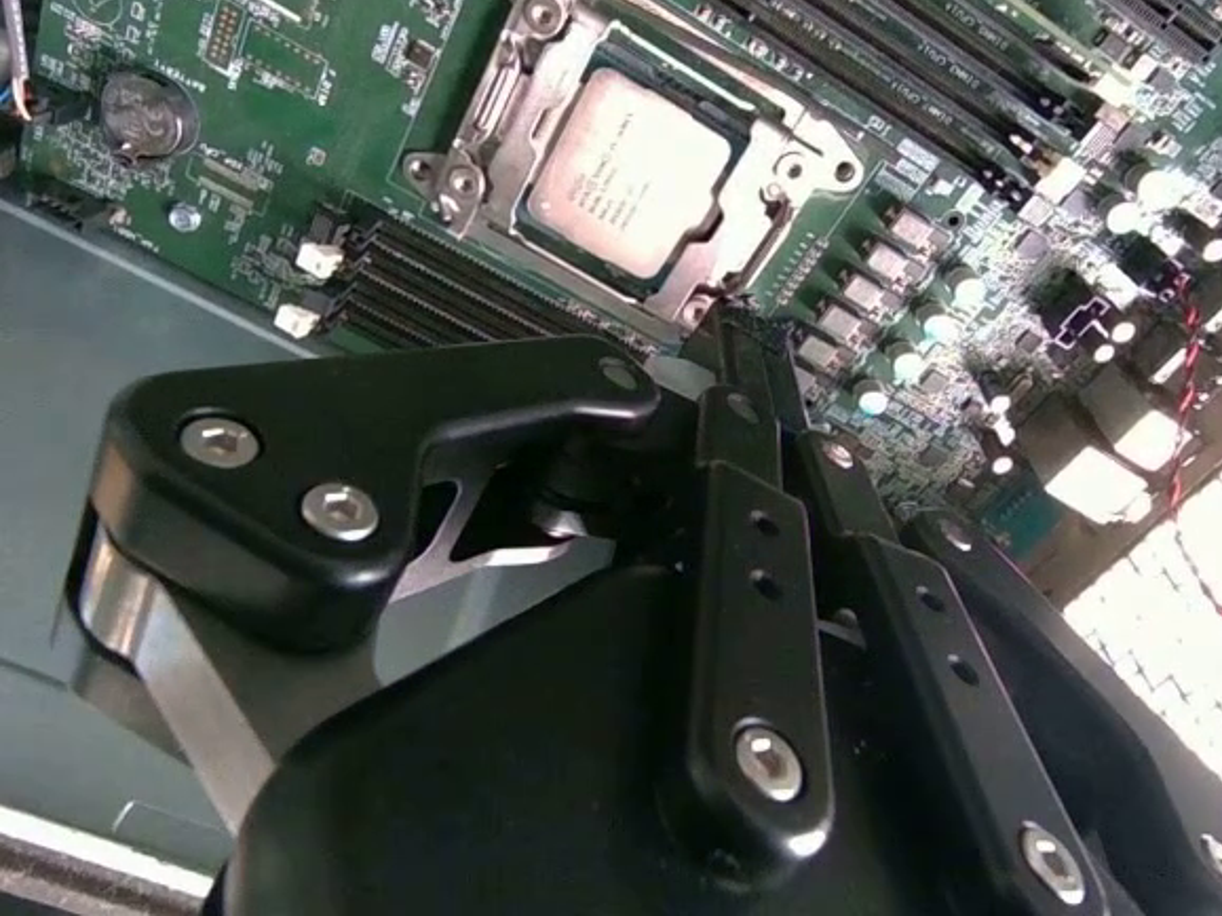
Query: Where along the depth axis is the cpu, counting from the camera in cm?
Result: The range from the camera to the cpu is 20.7 centimetres.
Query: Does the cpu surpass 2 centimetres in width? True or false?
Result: True.
